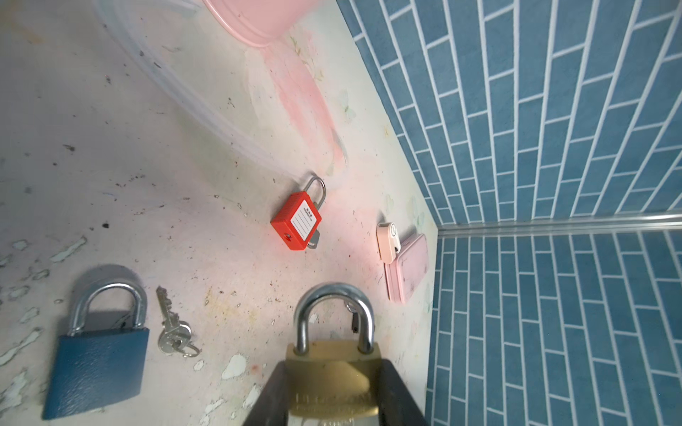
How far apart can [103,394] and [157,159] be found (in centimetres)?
13.2

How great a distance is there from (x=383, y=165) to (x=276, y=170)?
10.89 inches

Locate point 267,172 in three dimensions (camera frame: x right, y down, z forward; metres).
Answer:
(-0.064, -0.055, 0.237)

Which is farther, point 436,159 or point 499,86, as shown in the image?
point 436,159

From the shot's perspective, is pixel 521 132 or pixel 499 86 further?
pixel 521 132

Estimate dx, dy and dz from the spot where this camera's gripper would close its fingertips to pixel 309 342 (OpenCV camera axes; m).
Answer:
(-0.008, -0.012, -0.003)

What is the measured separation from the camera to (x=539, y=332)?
618 millimetres

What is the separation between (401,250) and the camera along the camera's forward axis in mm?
466

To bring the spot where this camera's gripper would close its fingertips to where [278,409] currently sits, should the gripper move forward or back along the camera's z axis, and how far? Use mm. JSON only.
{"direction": "back", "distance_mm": 23}

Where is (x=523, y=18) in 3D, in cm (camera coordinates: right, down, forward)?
(27.4, -28.7, 34.3)

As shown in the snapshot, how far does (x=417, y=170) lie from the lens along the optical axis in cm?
65.6

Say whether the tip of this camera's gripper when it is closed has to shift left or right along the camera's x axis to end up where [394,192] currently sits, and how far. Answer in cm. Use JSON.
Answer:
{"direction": "right", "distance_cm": 13.3}

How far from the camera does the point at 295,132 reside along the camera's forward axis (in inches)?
10.72

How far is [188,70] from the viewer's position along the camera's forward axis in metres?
0.181

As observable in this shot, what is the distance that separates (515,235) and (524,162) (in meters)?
0.287

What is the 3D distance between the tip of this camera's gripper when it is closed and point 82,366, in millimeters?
129

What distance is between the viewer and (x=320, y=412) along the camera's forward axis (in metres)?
0.083

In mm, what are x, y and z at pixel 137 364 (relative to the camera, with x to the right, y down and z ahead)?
(-114, 72, 140)

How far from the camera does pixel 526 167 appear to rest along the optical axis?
556mm

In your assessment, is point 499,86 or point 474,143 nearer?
point 499,86

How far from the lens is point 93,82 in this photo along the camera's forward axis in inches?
5.46

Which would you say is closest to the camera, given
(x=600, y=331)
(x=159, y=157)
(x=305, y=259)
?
(x=159, y=157)

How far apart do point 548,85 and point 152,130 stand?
0.572 meters

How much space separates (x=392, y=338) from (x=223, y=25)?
0.492 metres

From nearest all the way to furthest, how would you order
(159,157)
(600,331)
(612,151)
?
(159,157), (612,151), (600,331)

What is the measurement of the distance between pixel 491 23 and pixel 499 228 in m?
0.573

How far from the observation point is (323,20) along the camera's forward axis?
1.066 ft
